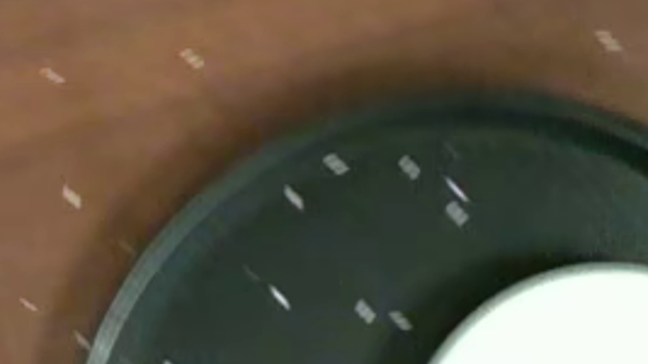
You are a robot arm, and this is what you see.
Depth reading at the point at (x=569, y=103) (cm)?
Answer: The point at (x=569, y=103) sits 35.9 cm from the camera.
i need the depth for the point at (x=47, y=357)
(Unit: cm)
Answer: Along the camera's viewing axis, the point at (x=47, y=357) is 36.4 cm out.
How far is the point at (x=226, y=205) from me, looking through this camera (cm)?
Answer: The distance between the camera and the point at (x=226, y=205) comes out to 36.0 cm.
What is the Euclidean distance between the point at (x=569, y=103) and the point at (x=535, y=265) (cm)?
Answer: The vector from the point at (x=569, y=103) to the point at (x=535, y=265) has a length of 7.5 cm.
what is distance of the point at (x=362, y=231) to the camera
(Unit: cm)
Answer: The distance from the camera to the point at (x=362, y=231) is 36.7 cm.
What's the depth of the point at (x=535, y=265) in this frame (cm)?
Answer: In this image, the depth of the point at (x=535, y=265) is roughly 36.6 cm.
Along the viewing direction, how far away is the point at (x=603, y=151) (cm)?
Answer: From the lens, the point at (x=603, y=151) is about 37.0 cm away.
